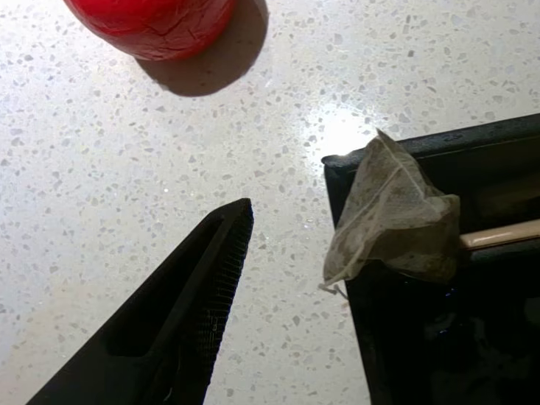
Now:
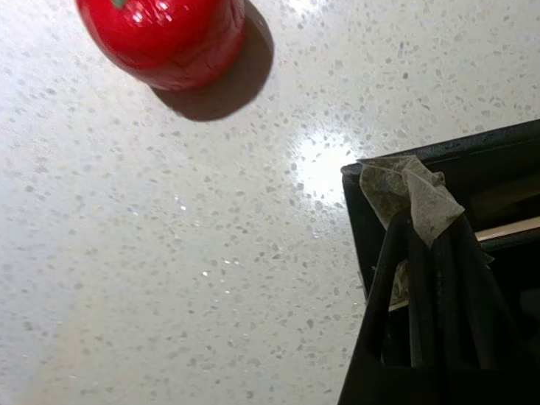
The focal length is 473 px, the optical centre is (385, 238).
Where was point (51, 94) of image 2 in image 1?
[29, 61]
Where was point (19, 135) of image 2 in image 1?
out of view
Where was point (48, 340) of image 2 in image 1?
[22, 324]
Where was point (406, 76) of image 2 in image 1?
[411, 54]
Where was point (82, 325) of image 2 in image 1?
[57, 310]
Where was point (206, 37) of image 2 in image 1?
[189, 3]
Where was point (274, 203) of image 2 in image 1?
[262, 189]
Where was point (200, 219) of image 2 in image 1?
[183, 203]
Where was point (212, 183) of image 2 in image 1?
[197, 164]
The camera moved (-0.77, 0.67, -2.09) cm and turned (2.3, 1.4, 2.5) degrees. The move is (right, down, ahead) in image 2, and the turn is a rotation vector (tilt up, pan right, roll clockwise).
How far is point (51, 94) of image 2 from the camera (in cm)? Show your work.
Match in image 1: (29, 61)
Lens distortion: small
With the camera's turn undone = (29, 61) rotated by (-2.3, -1.4, -2.5) degrees = (8, 95)
Parallax in x = 8 − 51 = -43 px
Pixels from centre = 8 − 385 = -377 px
Depth = (focal length × move right − pixels from centre × move ahead) ÷ parallax = (473 × (-0.77) − (-377) × (-2.09)) ÷ (-43) = (-364.21 − 787.93) ÷ (-43) = -1152.14 ÷ (-43) = 26.8 cm
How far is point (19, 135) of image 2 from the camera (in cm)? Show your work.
Match in image 1: out of view, so can't triangulate
Depth by eye ≈ 26.8 cm
